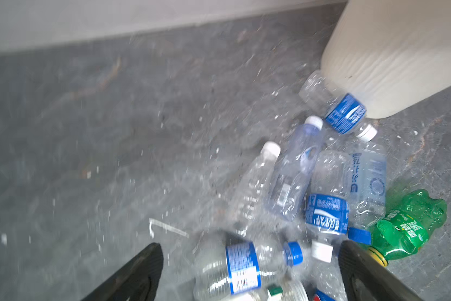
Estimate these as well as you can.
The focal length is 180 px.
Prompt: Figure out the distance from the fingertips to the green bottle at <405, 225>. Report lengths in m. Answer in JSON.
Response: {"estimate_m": 0.319}

